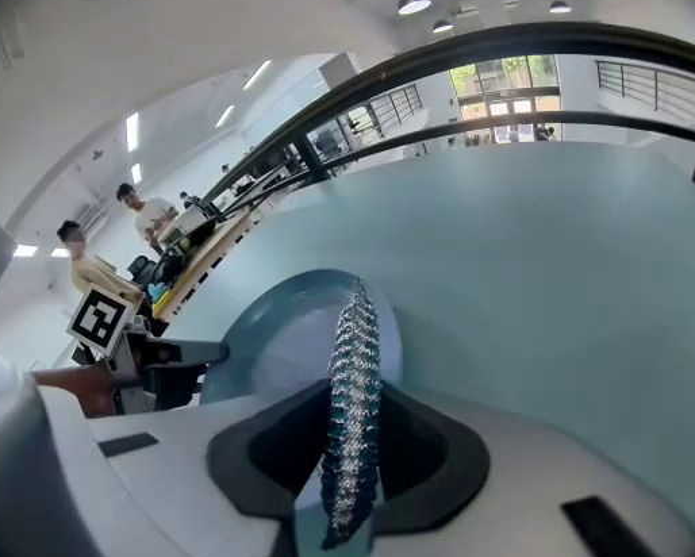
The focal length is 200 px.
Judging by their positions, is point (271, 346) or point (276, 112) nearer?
point (271, 346)

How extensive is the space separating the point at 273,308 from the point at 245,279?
23.5 centimetres

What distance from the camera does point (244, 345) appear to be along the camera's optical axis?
0.260 m

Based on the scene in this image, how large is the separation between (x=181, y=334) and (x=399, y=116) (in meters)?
6.389

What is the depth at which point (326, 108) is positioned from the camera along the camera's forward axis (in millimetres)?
578

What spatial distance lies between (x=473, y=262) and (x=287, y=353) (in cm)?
23.9

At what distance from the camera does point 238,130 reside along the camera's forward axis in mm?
5266

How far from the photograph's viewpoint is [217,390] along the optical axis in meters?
0.213

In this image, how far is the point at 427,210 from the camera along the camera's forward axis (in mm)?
310

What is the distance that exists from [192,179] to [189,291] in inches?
232.04

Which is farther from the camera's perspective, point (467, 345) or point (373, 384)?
point (467, 345)

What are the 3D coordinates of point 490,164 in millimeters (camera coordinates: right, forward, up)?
(281, 321, 227)

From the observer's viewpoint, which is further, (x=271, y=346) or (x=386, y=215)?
(x=386, y=215)

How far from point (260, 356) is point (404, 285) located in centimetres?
20.5

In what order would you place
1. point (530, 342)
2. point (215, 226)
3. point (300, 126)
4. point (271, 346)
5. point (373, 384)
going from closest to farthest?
point (373, 384) → point (530, 342) → point (271, 346) → point (300, 126) → point (215, 226)

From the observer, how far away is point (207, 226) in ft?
4.519

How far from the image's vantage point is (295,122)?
66.9 cm

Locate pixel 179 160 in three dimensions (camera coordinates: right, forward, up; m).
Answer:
(-4.670, 4.239, 3.278)

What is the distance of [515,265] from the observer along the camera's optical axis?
173mm

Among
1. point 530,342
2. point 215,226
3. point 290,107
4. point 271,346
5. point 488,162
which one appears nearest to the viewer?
point 530,342

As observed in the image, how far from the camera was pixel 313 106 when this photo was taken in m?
0.595

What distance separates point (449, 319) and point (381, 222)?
8.75 inches

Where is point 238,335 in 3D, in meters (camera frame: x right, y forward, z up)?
(-0.155, 0.264, -0.081)
